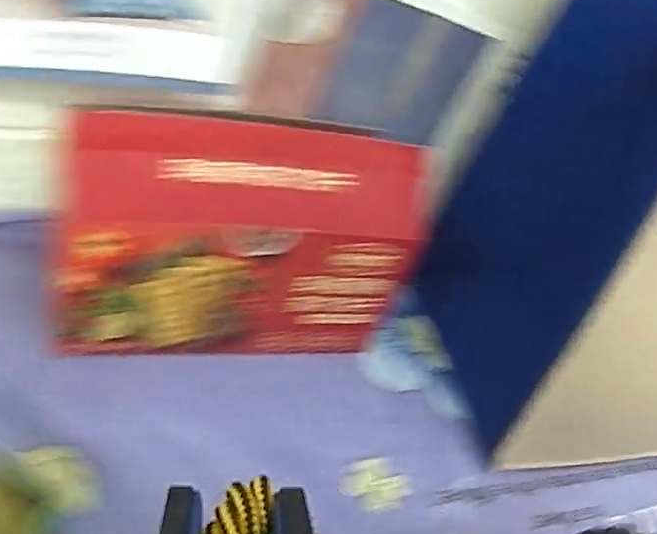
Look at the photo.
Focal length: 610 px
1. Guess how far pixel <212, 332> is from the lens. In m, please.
Estimated at 0.414 metres.
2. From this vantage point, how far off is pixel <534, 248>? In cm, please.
It's 43.1 centimetres away.
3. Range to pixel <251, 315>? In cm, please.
41.5 centimetres or so.
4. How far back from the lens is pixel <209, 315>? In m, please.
Approximately 0.402 metres.
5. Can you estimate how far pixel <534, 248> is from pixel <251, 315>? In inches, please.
8.3 inches or so.
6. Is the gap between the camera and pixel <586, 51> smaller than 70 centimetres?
yep
